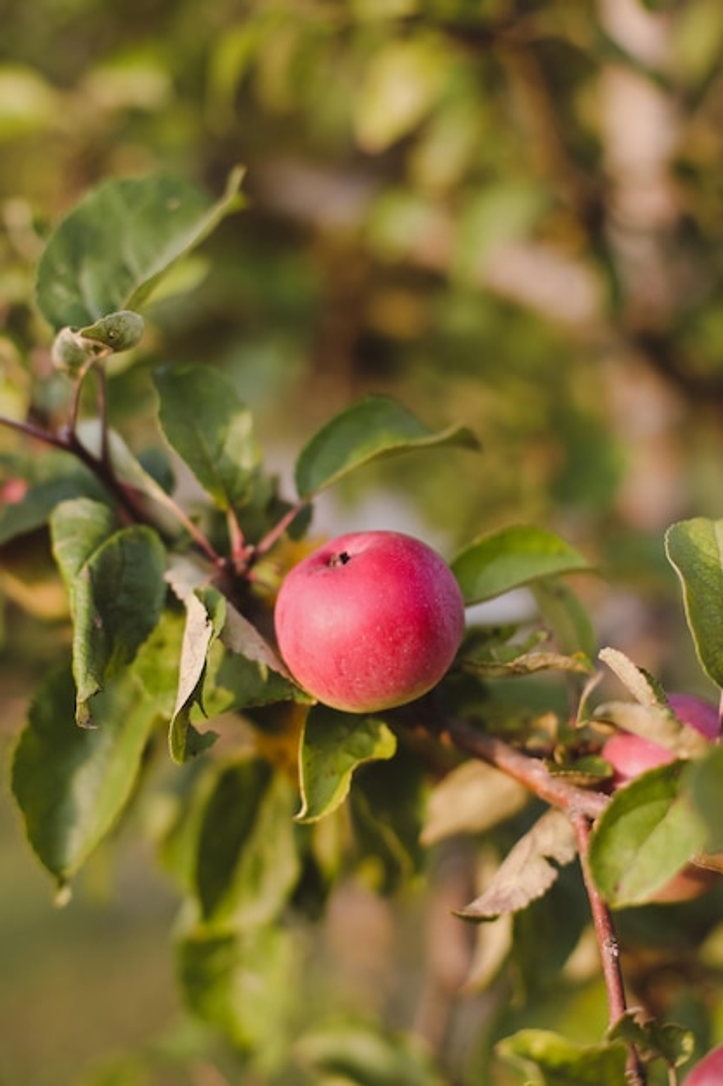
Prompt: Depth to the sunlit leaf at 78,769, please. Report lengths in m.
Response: Approximately 0.635 m.

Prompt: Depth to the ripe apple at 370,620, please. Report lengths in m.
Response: Approximately 0.557 m.

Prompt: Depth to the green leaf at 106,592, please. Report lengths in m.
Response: Approximately 0.584 m.

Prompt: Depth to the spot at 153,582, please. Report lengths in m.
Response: Approximately 0.597 m.

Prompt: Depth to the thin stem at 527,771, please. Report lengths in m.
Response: Approximately 0.575 m.

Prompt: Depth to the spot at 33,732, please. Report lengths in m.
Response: Approximately 0.630 m.

